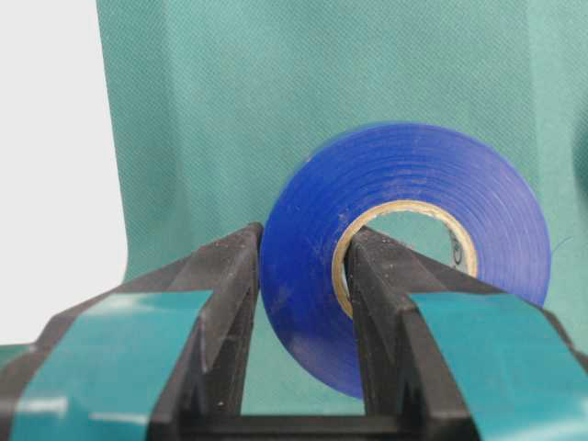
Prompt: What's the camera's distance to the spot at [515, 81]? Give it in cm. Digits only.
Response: 22.3

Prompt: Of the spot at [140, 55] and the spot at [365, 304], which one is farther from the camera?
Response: spot at [140, 55]

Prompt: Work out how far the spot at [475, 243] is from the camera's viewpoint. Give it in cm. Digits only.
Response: 13.6

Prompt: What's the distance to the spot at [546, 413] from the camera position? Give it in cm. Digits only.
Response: 6.5

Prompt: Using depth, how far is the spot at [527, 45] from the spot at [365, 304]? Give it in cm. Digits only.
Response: 15.2

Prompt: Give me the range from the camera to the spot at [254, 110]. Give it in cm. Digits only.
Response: 22.9

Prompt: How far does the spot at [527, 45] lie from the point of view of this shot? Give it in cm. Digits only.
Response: 22.2

